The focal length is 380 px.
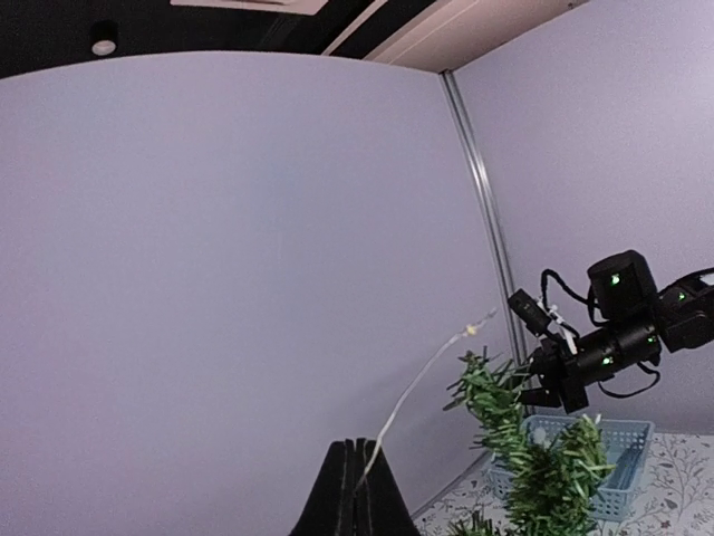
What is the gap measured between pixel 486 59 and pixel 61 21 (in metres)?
2.13

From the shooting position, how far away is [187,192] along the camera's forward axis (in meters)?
0.51

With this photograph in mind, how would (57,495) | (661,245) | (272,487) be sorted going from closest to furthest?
(57,495), (272,487), (661,245)

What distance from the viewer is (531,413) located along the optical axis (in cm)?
91.2

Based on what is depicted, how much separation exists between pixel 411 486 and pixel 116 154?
2.601 feet

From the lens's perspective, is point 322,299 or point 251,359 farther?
point 322,299

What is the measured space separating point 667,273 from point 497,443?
709mm

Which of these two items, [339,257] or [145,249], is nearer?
[145,249]

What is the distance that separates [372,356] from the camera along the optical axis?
0.67 meters

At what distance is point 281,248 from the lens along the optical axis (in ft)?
1.94

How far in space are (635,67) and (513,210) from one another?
44.9 cm

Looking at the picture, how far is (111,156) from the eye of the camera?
0.45 meters

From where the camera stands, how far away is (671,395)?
1.979 ft

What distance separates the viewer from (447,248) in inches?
32.06

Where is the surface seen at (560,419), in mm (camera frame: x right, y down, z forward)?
(449, 339, 695)

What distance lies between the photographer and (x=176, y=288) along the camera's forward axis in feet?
1.62

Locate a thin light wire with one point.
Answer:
[414, 381]

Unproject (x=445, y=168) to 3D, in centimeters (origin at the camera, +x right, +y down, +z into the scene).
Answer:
(21.4, -21.9, 84.7)
